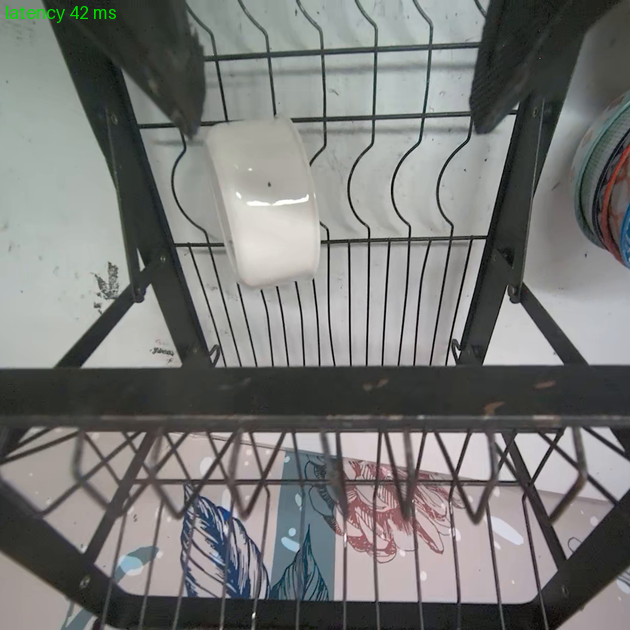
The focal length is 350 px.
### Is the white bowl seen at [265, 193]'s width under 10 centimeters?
yep

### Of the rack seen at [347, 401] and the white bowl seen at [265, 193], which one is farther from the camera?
white bowl

